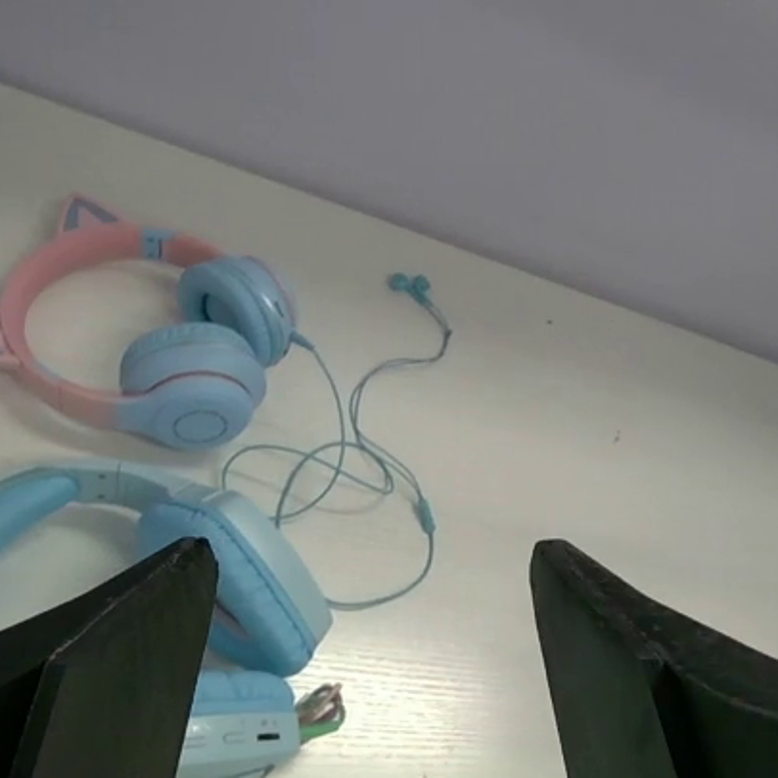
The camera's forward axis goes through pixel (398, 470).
> Please determine the vector pointing from the gripper's fingertips to the padded cup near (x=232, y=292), with components in centimeters along the camera axes (x right, y down, z forward).
(-10.2, -13.2, 33.8)
> The headphones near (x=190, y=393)'s position minus the fingertip position, in camera axes x right, y down, z forward, units of centimeters: what is it?
(-11.7, -6.2, 29.4)
